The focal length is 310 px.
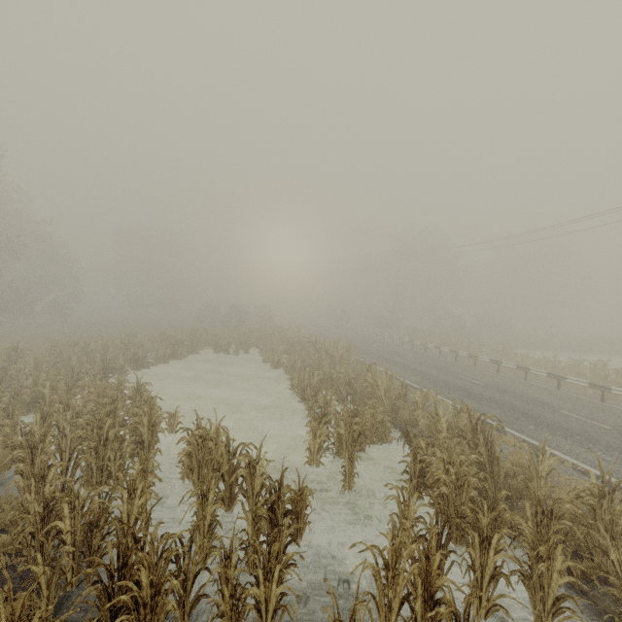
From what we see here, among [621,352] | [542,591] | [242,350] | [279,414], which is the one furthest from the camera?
[621,352]

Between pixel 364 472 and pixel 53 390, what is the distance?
11380 mm

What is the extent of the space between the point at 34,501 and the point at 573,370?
2526 cm

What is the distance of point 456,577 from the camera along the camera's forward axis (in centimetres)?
564

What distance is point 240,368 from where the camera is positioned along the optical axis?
23297mm

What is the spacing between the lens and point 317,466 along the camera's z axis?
891 cm

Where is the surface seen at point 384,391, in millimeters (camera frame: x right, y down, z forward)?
(2944, 3217, 12477)

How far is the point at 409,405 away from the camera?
13.8m

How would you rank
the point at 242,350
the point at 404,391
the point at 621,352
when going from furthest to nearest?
the point at 621,352, the point at 242,350, the point at 404,391

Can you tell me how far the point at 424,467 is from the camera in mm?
7285

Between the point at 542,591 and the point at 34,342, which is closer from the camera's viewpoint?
the point at 542,591

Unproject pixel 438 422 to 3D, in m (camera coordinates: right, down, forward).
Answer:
(3.67, 3.20, 8.94)

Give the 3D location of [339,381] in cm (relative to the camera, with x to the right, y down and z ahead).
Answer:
(139, 342, 1509)

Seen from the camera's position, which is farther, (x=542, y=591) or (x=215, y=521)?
(x=215, y=521)

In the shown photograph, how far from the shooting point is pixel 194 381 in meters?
19.5

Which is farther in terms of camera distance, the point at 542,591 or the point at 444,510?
the point at 444,510

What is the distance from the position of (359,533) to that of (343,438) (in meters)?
2.87

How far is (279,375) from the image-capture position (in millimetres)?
21438

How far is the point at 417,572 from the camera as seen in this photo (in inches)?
157

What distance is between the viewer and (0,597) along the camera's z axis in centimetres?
439
